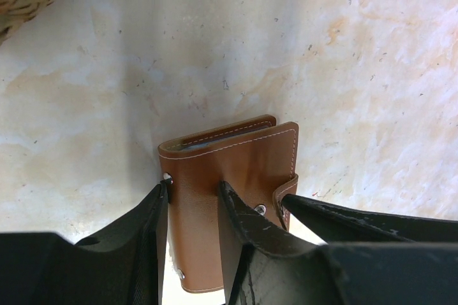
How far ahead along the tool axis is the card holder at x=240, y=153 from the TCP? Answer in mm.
11
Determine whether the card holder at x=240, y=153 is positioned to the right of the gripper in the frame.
Yes.
